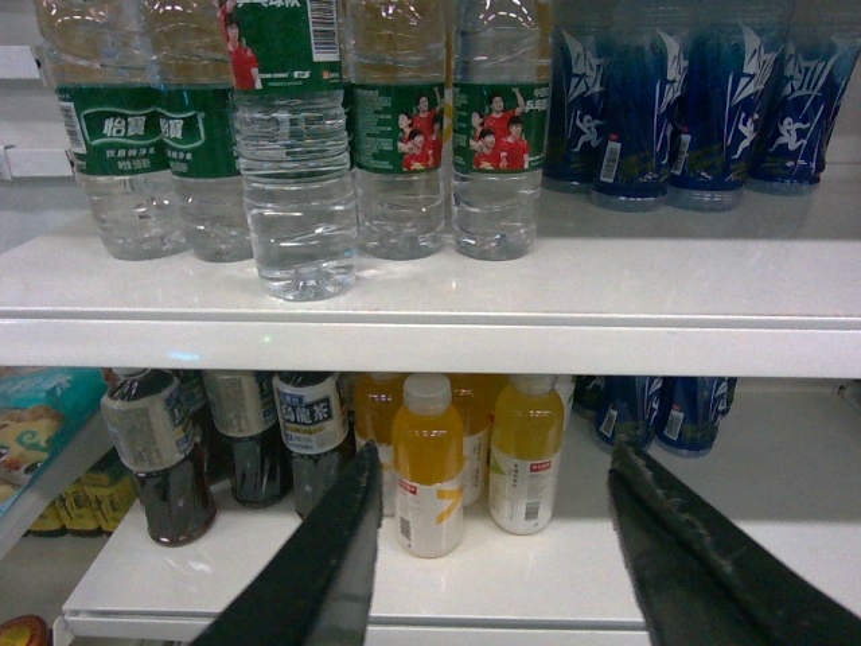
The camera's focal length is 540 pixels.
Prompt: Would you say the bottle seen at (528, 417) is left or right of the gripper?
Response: Confirmed: right.

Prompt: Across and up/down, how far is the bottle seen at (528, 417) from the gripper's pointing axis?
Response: You'd move 6.4 cm right and 23.0 cm down.

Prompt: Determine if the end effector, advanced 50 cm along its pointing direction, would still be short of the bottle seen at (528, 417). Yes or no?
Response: No

